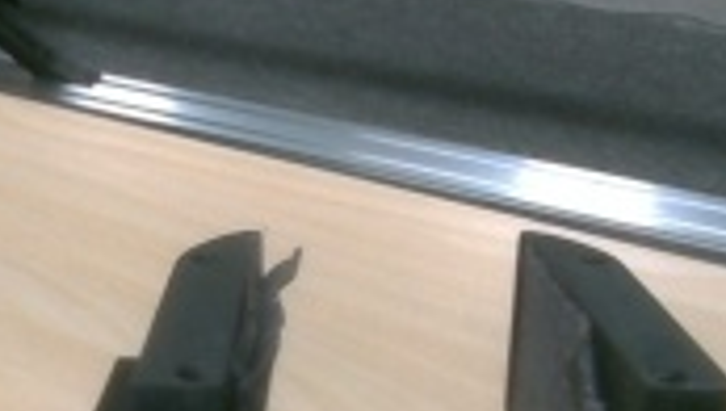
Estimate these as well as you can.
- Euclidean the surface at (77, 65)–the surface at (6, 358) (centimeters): 119.5
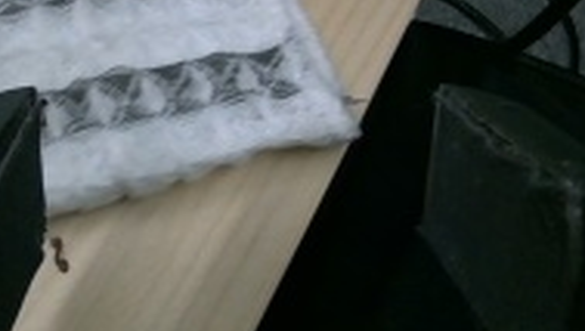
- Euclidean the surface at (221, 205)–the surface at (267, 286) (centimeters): 1.7
